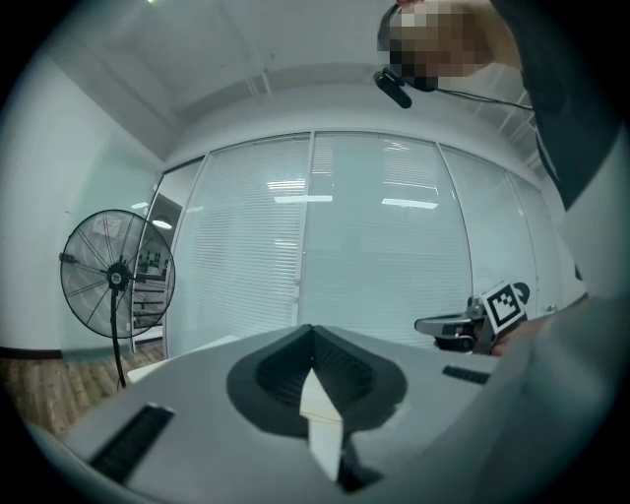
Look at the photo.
the spot at pixel (275, 176) z distance from camera	99.4 cm
real distance the spot at pixel (418, 214) to the spot at pixel (206, 184)	168.0 cm
depth to the spot at pixel (393, 213)	81.9 cm
depth reading for the spot at pixel (418, 214)	79.7 cm
the spot at pixel (192, 145) to the spot at pixel (269, 192) depth separation	28.6 cm
